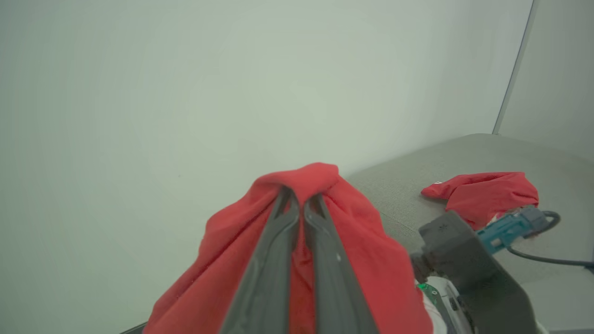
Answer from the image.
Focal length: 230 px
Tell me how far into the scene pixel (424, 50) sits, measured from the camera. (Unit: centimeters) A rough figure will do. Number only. 74
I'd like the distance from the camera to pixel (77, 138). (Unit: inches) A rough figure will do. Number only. 14
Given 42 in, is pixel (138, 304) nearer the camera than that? yes
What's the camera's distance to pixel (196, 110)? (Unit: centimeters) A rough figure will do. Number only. 46
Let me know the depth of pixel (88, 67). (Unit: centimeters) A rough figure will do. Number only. 34
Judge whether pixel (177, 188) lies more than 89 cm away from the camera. no
